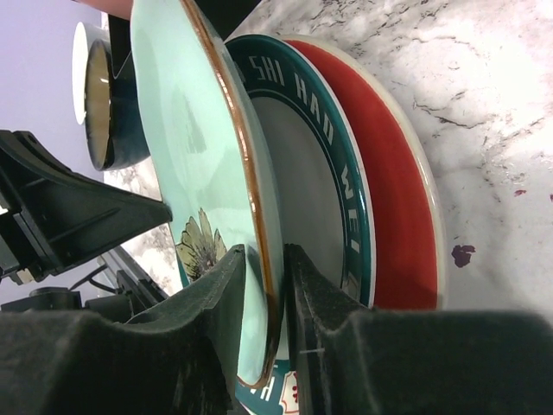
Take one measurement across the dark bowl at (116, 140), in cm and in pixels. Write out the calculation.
Real size: about 12.1 cm
Edges: (98, 40), (121, 167)
Size in pixels = sqrt((121 - 98)^2 + (167 - 40)^2) = 129 px
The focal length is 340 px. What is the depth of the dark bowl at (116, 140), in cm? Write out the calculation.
Distance = focal length * real size / size in pixels = 340 * 12.1 / 129 = 31.9 cm
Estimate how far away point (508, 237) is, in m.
0.116
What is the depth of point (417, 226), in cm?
11.1
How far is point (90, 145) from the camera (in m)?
0.369
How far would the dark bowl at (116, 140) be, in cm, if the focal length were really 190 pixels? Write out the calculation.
Distance = focal length * real size / size in pixels = 190 * 12.1 / 129 = 17.8 cm
